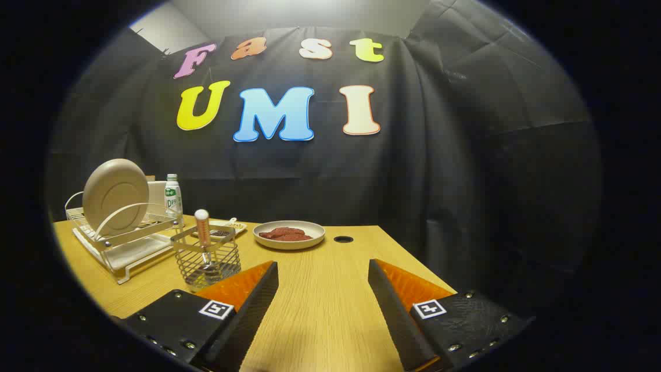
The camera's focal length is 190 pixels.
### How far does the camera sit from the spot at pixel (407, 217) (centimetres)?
Roughly 74.3 centimetres from the viewpoint.

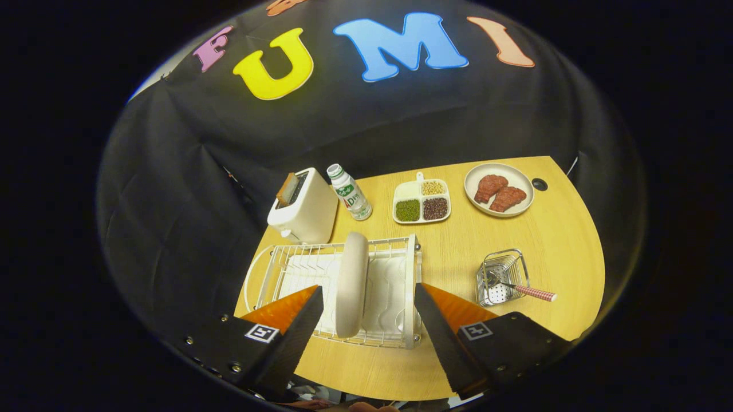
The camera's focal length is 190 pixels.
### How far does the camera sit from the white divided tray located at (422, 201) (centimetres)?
Roughly 51.0 centimetres from the viewpoint.

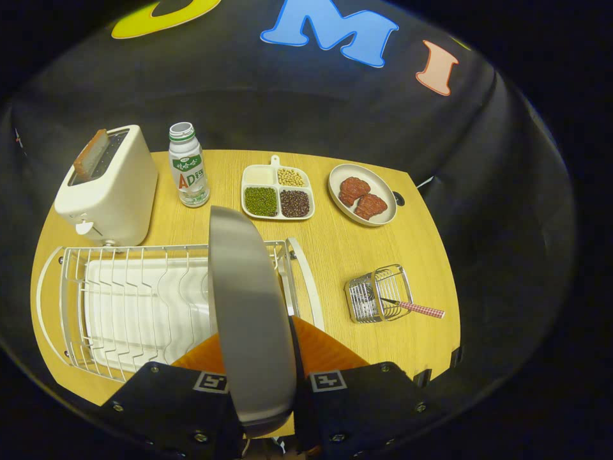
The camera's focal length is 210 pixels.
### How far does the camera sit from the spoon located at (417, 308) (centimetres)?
Roughly 27.2 centimetres from the viewpoint.

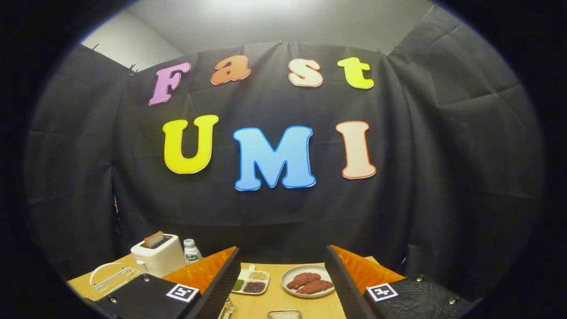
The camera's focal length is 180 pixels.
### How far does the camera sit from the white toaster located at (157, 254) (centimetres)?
Roughly 39.4 centimetres from the viewpoint.

